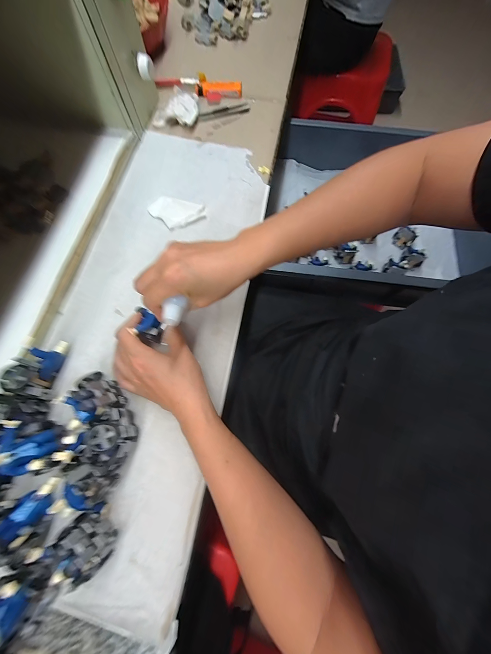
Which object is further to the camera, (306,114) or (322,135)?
(306,114)

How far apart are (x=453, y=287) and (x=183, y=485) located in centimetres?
30.9

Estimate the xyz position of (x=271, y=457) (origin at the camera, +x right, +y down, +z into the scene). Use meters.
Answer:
(0.034, 0.168, 0.321)

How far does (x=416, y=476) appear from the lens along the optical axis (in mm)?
150

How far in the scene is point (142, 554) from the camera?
0.244 meters

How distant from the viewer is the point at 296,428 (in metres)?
0.313

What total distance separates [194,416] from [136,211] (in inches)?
12.21

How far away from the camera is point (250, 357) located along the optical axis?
0.420 metres

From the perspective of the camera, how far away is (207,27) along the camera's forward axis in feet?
1.604

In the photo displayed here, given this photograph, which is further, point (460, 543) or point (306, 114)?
point (306, 114)

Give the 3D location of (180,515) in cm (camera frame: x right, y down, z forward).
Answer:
(-6.7, 19.3, 25.5)

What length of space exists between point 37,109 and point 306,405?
57.3cm

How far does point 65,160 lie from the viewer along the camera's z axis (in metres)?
0.367

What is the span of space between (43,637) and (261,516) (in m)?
0.226

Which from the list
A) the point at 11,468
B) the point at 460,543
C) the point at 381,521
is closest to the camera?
the point at 460,543

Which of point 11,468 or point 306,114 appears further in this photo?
point 306,114

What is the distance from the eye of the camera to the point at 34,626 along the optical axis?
21.7cm

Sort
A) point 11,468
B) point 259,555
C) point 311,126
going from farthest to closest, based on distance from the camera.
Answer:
point 311,126 > point 11,468 > point 259,555

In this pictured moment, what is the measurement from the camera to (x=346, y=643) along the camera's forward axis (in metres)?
0.165

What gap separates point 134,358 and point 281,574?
0.221 m

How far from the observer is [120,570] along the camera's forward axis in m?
0.238

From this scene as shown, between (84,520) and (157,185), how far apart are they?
0.428 metres

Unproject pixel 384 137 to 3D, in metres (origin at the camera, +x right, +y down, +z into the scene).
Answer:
(0.335, -0.460, 0.602)
